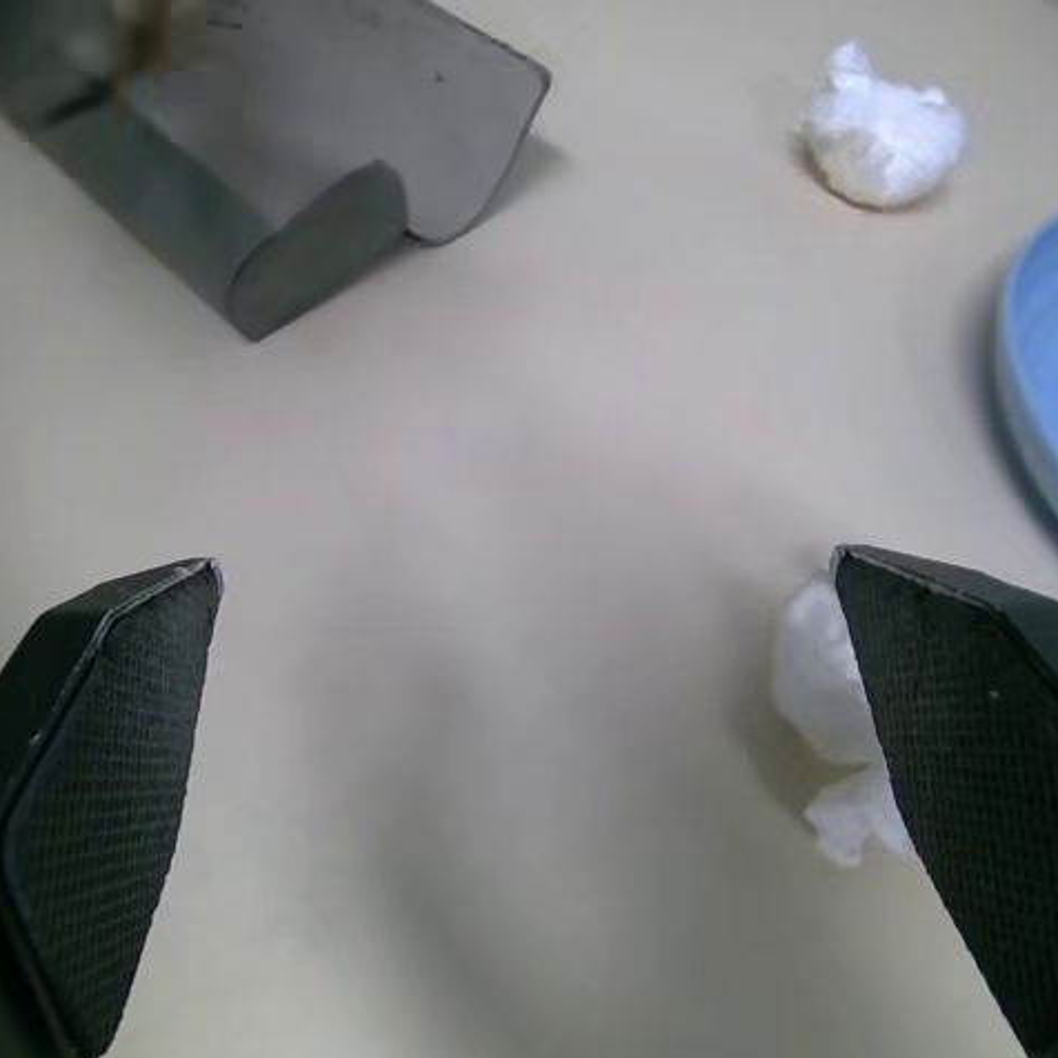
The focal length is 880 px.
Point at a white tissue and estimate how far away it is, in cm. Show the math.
Location: (883, 143)
Edge pixels: (814, 99), (947, 175)
Size in pixels = √((947 - 814)² + (175 - 99)²) = 153 px
Actual size ≈ 4.8 cm
Distance = focal length · actual size / size in pixels = 880 · 4.8 / 153 = 27.6 cm
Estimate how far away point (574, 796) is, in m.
0.156
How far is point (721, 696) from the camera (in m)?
0.170
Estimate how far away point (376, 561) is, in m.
0.179
